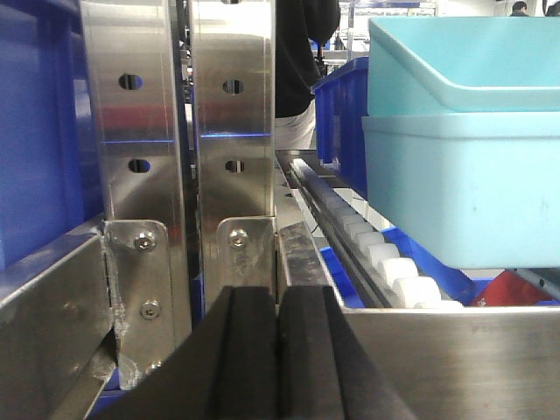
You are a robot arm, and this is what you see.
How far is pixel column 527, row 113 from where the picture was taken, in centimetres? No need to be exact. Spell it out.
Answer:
Twenty-six centimetres.
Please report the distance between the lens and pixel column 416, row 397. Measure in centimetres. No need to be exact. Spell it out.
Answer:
Eighteen centimetres.
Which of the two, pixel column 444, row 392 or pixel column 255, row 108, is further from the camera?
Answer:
Pixel column 255, row 108.
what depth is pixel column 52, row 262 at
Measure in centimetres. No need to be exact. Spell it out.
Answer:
Twenty-four centimetres.
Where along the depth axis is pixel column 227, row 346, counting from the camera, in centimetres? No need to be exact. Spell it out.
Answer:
Nine centimetres.
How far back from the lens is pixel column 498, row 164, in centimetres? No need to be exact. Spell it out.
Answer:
Twenty-seven centimetres.
